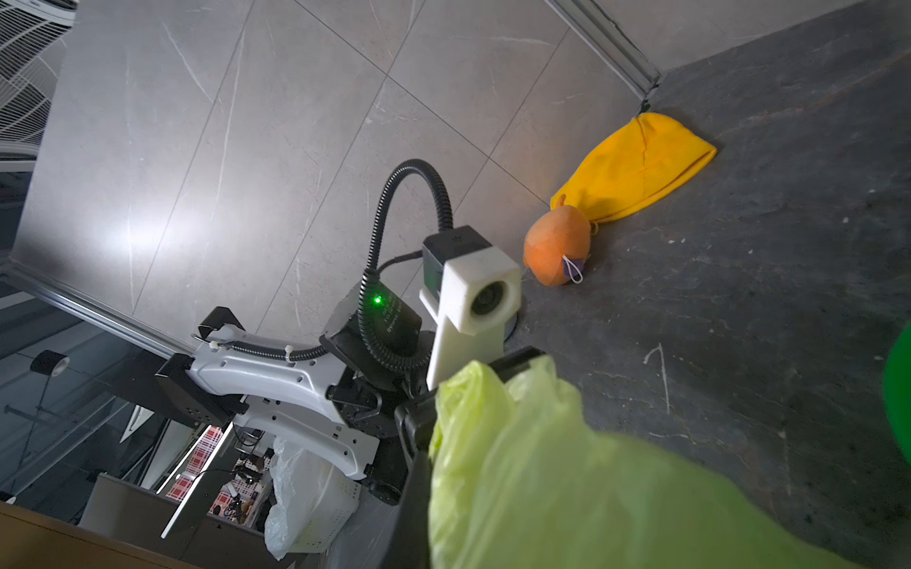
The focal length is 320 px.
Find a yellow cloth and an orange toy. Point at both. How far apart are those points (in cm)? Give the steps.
Yellow cloth: at (653, 155), depth: about 46.3 cm
Orange toy: at (558, 240), depth: about 46.1 cm
Difference in the image plane: about 18.1 cm
Depth difference = 46.3 - 46.1 = 0.2 cm
Total distance = sqrt(difference in the image plane^2 + depth difference^2) = sqrt(18.1^2 + 0.2^2) = 18.1 cm
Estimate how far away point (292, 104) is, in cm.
61.1
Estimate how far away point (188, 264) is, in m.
0.689
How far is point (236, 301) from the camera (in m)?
0.721
